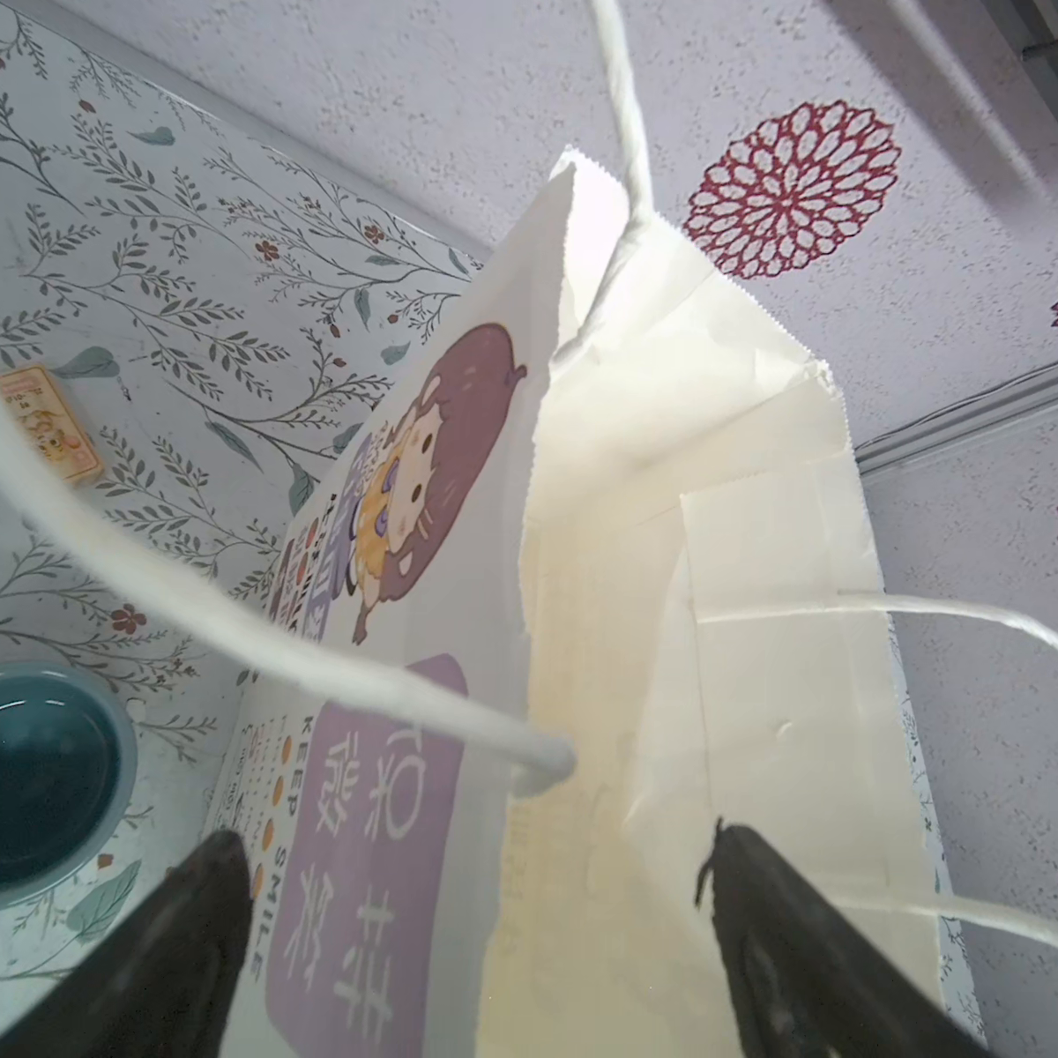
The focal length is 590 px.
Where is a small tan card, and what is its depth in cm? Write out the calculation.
Location: (36, 406)
Opposite edges: (15, 371), (85, 480)
Apparent span = sqrt((85 - 15)**2 + (480 - 371)**2) = 130 px
Actual span ~ 6.1 cm
Distance from the camera = focal length * actual span / apparent span = 590 * 6.1 / 130 = 27.7 cm
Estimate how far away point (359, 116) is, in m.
0.46
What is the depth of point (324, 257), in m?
0.43
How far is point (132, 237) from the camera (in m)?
0.36
